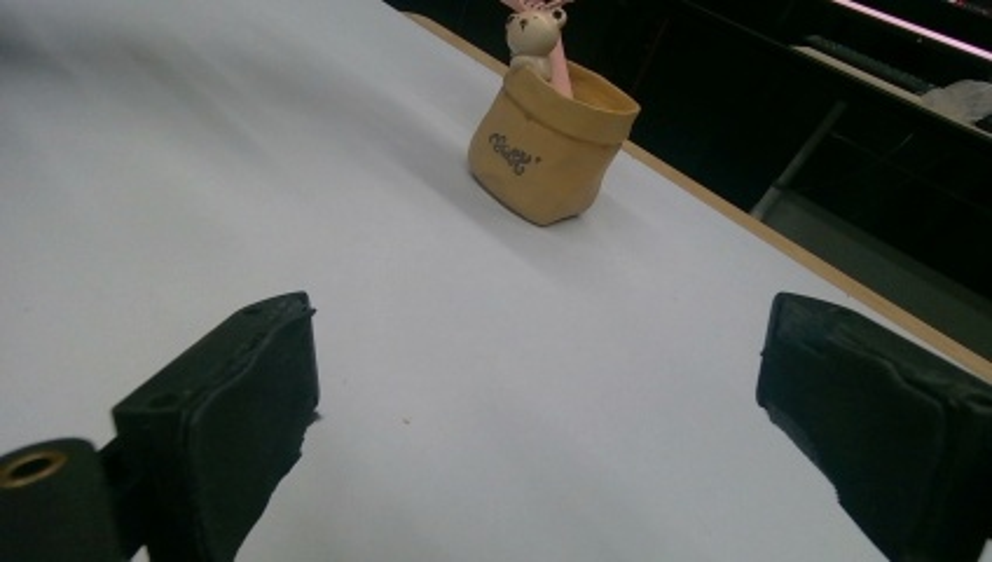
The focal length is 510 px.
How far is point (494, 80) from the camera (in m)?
0.502
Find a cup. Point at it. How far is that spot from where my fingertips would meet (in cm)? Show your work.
Where the fingertips would meet: pixel (535, 310), depth ≈ 11.2 cm
Cup: pixel (550, 144), depth ≈ 27.6 cm
Ahead = object depth - fingertip depth = 27.6 - 11.2 = 16.4 cm
Right of the fingertips ≈ 2.2 cm
Down from the fingertips ≈ -8.1 cm
Total distance = sqrt(ahead^2 + right^2 + down^2) = sqrt(16.4^2 + 2.2^2 + (-8.1)^2) = 18.4 cm
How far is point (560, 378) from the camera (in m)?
0.214
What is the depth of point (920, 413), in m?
0.061
